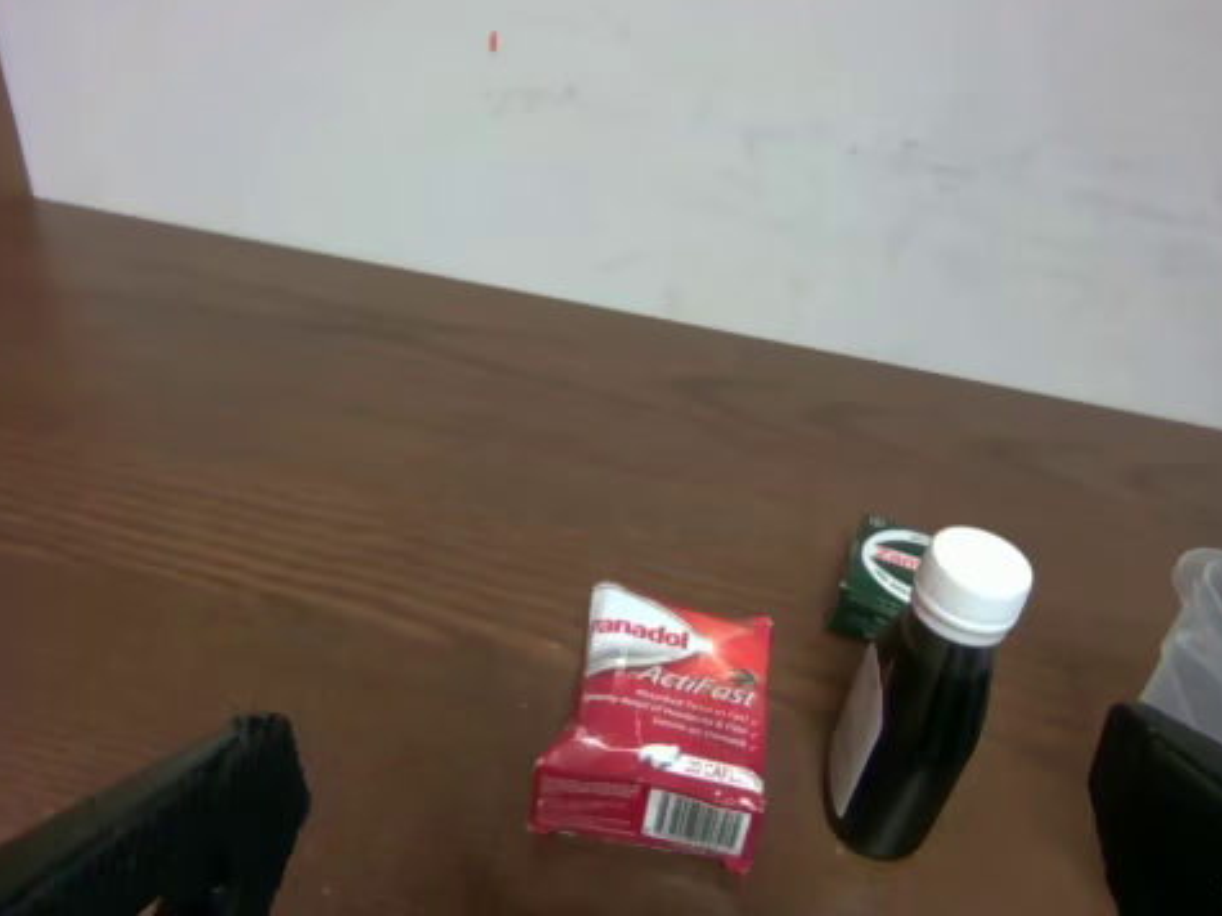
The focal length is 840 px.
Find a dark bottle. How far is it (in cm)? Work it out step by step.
Position in the image: (919, 693)
Endpoints: (859, 667), (983, 717)
Size in the image = sqrt((983 - 859)**2 + (717 - 667)**2) = 134 px
Physical size ~ 4.0 cm
Depth = focal length * physical size / size in the image = 840 * 4.0 / 134 = 25.1 cm
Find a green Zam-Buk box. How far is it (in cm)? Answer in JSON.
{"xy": [886, 551], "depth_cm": 37.3}
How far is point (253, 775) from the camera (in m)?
0.085
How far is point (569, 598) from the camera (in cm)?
35.8
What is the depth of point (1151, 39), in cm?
49.0
